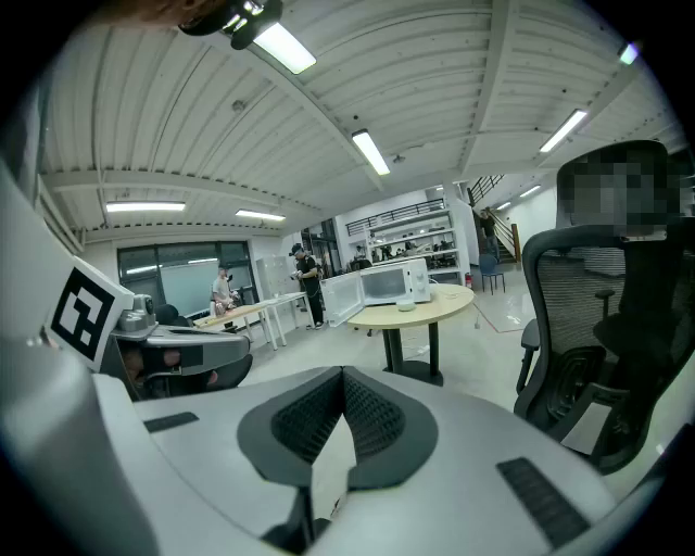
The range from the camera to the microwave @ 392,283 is 3.7 ft.
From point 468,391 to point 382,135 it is 10.8 ft.
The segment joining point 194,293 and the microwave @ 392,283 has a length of 15.3 ft.
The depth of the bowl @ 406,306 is 2.9 ft.
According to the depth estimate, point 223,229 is 12.3 ft from the camera.
